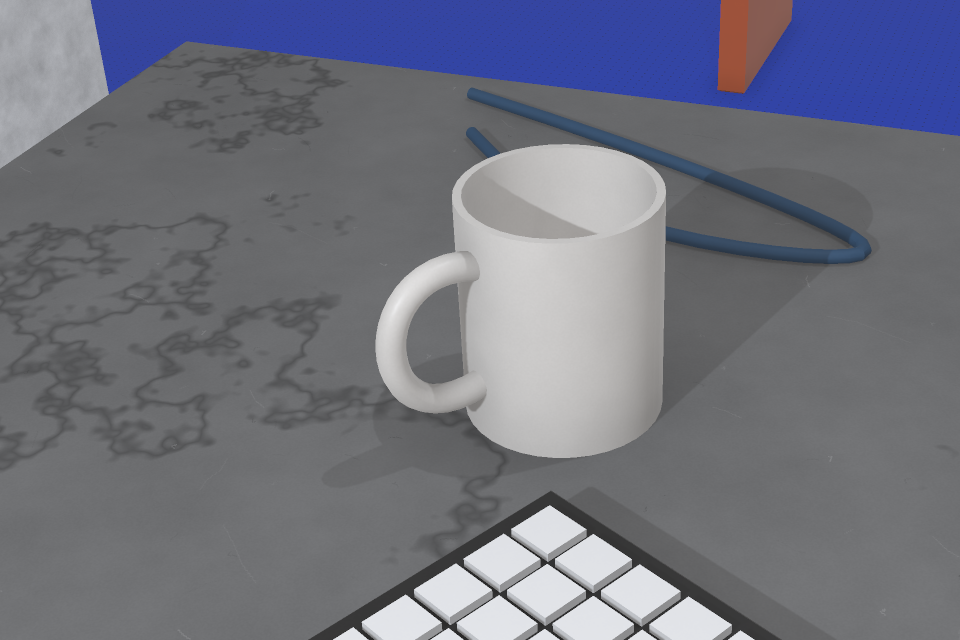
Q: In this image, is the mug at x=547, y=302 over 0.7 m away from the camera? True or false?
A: False.
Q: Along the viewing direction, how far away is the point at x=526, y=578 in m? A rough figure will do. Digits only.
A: 0.44
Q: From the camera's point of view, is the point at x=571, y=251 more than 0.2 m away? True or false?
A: True.
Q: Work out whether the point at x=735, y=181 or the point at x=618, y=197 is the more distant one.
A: point at x=735, y=181
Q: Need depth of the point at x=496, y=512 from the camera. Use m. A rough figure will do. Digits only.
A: 0.49
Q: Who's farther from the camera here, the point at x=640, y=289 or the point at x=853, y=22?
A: point at x=853, y=22
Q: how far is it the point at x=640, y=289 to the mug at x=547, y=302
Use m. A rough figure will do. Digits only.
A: 0.03
